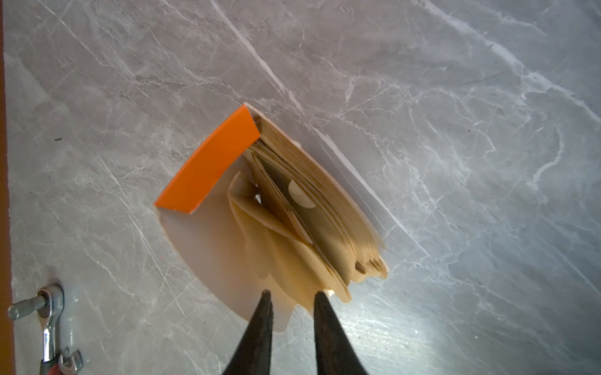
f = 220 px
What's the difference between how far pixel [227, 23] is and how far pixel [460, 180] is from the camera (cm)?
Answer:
3.0 cm
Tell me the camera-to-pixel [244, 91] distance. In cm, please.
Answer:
19.6 cm
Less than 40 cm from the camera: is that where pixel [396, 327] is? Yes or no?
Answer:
yes
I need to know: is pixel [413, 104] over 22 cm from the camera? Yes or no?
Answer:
no
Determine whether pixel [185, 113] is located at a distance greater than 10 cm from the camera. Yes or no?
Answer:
yes
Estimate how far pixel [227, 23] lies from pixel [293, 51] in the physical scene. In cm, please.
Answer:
7.2 cm
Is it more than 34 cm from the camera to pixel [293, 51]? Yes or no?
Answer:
no
